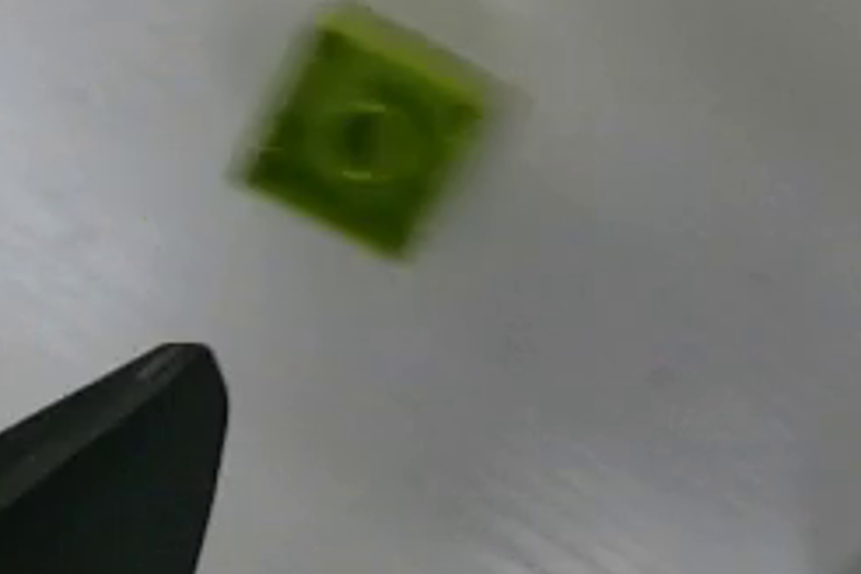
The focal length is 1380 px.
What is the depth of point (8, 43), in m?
0.232
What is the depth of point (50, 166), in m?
0.239
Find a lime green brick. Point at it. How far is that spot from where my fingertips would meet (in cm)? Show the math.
Where the fingertips would meet: pixel (538, 384), depth ≈ 14.9 cm
Lime green brick: pixel (372, 127), depth ≈ 22.1 cm
Forward = object depth - fingertip depth = 22.1 - 14.9 = 7.2 cm
Right of the fingertips ≈ -3.0 cm
Down from the fingertips ≈ -3.3 cm
Distance = √(forward² + right² + down²) = √(7.2² + (-3.0)² + (-3.3)²) = 8.5 cm
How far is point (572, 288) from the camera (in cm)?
25.2
